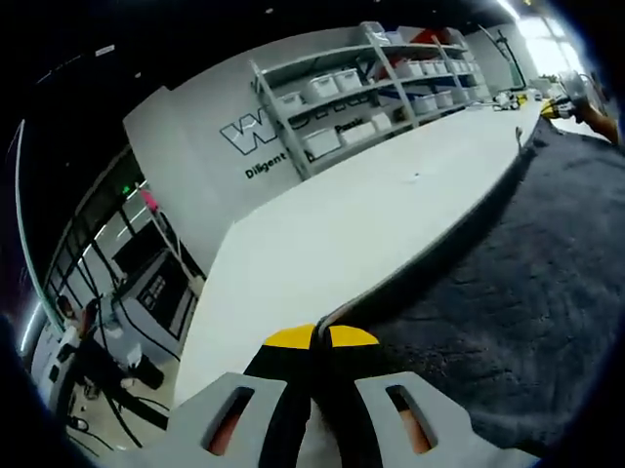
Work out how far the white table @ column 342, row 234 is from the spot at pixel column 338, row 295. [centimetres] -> 12.1
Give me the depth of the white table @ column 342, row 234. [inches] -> 11.7
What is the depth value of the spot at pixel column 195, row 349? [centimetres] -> 20.1
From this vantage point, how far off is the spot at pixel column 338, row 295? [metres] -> 0.191
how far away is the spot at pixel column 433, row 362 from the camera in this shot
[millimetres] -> 94
